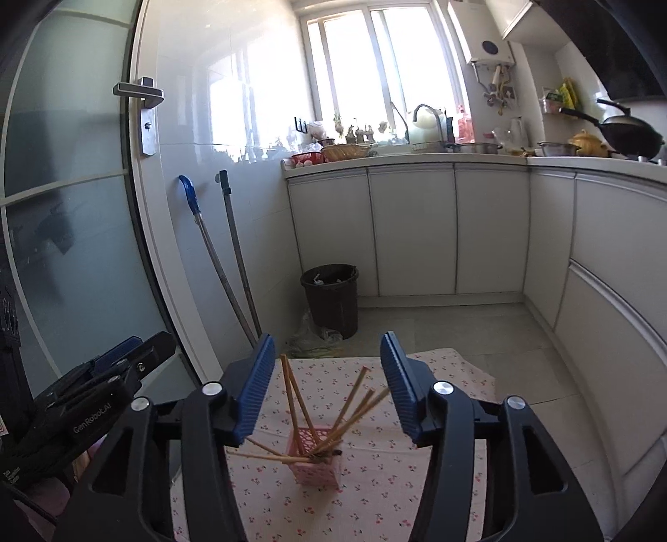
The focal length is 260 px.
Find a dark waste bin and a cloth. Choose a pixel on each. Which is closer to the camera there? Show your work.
Dark waste bin: at (332, 298), depth ≈ 106.8 cm
Cloth: at (325, 381), depth ≈ 57.6 cm
Compare the depths: 57.6 < 106.8
Closer: cloth
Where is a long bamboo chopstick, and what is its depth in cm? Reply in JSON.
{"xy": [364, 369], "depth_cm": 33.9}
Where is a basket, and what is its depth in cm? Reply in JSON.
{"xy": [334, 153], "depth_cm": 119.6}
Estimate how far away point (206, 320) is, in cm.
68.0
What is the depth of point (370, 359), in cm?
62.4
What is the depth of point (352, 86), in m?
1.492
